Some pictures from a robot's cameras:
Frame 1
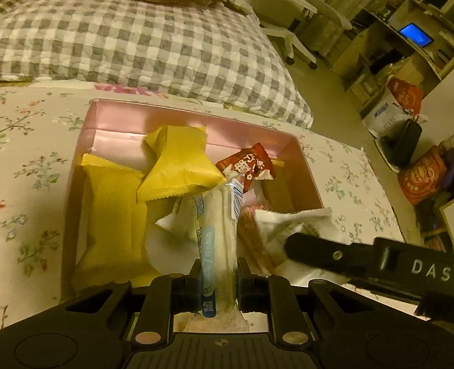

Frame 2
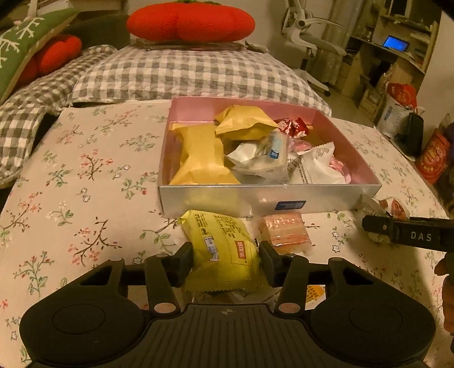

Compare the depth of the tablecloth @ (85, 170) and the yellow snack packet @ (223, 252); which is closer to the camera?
yellow snack packet
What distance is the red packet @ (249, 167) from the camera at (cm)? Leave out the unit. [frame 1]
27.4
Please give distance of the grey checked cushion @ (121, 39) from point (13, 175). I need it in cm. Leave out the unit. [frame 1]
22.2
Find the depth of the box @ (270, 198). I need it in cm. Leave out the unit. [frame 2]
19.8
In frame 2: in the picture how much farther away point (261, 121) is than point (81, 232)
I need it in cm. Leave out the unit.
7.2
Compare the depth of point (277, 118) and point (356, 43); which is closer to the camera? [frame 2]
point (277, 118)
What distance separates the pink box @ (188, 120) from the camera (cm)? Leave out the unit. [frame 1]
27.6
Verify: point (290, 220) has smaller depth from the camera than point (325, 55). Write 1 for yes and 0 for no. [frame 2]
1
